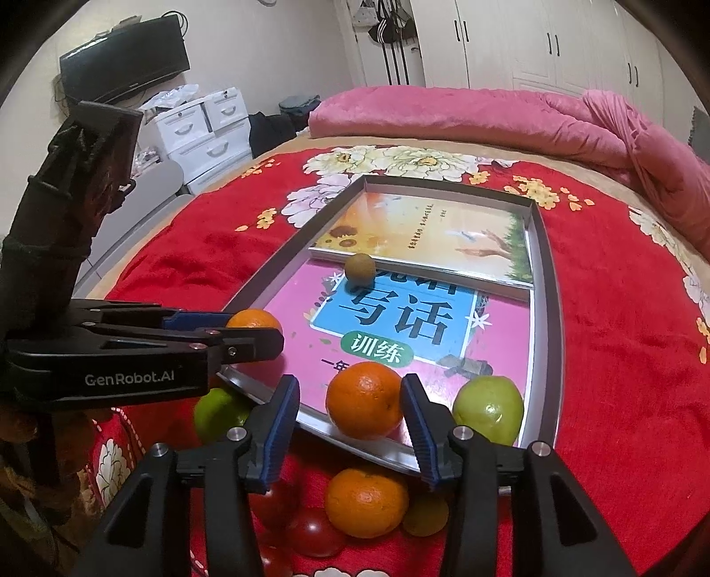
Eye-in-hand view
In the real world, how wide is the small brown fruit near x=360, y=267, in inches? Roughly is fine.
About 1 in, judging by the image.
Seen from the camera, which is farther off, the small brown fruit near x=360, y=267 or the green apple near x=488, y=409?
The small brown fruit, I'd say.
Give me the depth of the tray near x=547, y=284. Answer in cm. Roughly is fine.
17 cm.
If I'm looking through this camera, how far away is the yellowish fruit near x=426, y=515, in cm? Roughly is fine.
10 cm.
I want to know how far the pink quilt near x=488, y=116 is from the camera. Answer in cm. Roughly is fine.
46 cm, roughly.
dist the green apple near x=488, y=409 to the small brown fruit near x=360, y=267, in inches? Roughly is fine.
It's about 6 in.
